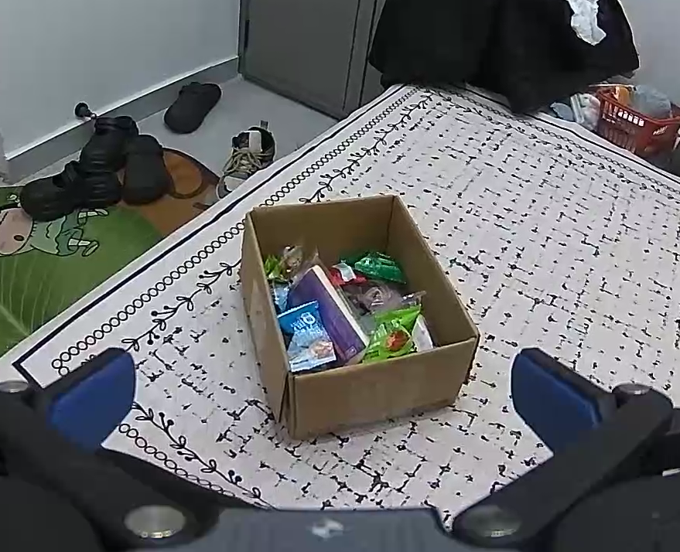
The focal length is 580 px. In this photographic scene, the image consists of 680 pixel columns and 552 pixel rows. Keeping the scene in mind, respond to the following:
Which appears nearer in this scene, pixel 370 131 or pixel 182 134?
pixel 370 131

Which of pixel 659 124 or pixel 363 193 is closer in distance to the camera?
pixel 363 193

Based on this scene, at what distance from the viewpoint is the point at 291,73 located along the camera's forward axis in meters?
1.759

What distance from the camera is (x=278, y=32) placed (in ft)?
5.600

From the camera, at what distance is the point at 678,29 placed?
1.034 metres

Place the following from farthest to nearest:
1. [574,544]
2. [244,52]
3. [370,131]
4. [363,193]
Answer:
[244,52] → [370,131] → [363,193] → [574,544]

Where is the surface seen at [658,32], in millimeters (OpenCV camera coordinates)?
(726, -528, 1067)

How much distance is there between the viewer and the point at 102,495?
2.60 inches

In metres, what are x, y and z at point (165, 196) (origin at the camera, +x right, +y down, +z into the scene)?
(-0.426, -0.190, 1.357)

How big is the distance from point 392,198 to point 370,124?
30.1 cm

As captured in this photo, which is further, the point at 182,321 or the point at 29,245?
the point at 29,245

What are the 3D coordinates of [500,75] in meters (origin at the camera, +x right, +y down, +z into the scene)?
(0.260, -0.318, 0.861)

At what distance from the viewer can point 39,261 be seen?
1.142 m

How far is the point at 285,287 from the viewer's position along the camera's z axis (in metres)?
0.530

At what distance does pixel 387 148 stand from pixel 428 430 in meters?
0.435

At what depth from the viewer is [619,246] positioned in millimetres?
676

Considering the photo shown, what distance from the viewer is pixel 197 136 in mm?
1589

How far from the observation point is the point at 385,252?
0.596 m

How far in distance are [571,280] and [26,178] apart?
1339 mm

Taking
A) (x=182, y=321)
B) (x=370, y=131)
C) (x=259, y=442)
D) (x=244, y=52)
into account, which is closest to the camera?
(x=259, y=442)

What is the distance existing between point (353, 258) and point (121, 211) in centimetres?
88.2

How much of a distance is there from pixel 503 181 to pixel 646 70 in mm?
702

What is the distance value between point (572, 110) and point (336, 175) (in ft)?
1.565
